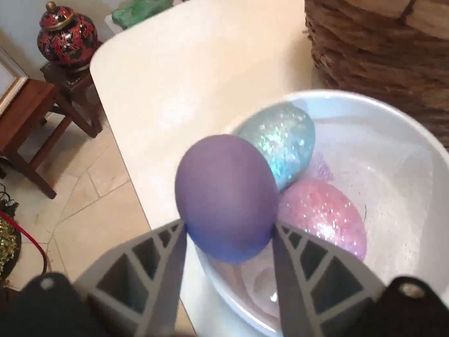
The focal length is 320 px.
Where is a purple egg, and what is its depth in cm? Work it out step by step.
Location: (224, 186)
Opposite edges: (201, 139), (254, 256)
Size in the image = √((254 - 201)² + (256 - 139)²) = 128 px
Physical size ≈ 4.9 cm
Distance = focal length × physical size / size in the image = 320 × 4.9 / 128 = 12.2 cm
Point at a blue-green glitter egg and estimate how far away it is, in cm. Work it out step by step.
Location: (282, 130)
Opposite edges: (260, 111), (306, 168)
Size in the image = √((306 - 260)² + (168 - 111)²) = 73 px
Physical size ≈ 4.2 cm
Distance = focal length × physical size / size in the image = 320 × 4.2 / 73 = 18.4 cm
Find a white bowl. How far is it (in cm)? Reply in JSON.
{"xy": [386, 161], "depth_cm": 18.8}
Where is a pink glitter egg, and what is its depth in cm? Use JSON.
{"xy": [313, 206], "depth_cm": 14.9}
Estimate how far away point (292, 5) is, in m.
0.341
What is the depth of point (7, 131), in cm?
93.2
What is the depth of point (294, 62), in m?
0.287
